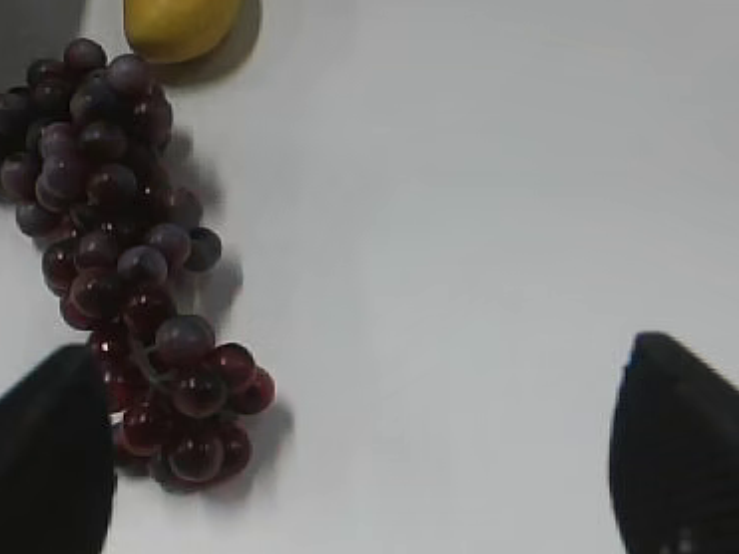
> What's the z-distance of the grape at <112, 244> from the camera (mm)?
359 mm
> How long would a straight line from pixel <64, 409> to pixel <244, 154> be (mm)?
342 mm
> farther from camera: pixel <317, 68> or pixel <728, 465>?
Pixel <317, 68>
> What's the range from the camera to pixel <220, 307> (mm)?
395 mm
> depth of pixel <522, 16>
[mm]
475 mm
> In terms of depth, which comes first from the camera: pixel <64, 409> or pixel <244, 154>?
Pixel <64, 409>
